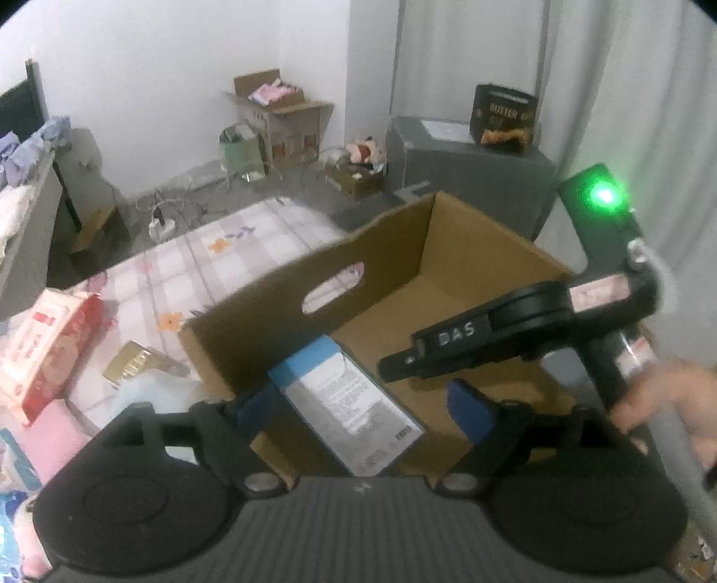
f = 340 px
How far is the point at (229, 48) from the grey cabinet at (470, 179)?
1.372 metres.

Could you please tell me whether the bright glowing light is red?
No, the glowing light is green.

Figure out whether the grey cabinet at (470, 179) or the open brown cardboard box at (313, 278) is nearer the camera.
The open brown cardboard box.

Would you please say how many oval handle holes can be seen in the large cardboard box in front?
One handle hole, please.

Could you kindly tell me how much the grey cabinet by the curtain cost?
Sorry, I can't tell its price from the photo.

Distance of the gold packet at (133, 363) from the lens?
0.277 metres.

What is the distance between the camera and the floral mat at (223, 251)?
0.434 metres.

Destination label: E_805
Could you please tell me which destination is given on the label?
The destination is E_805.

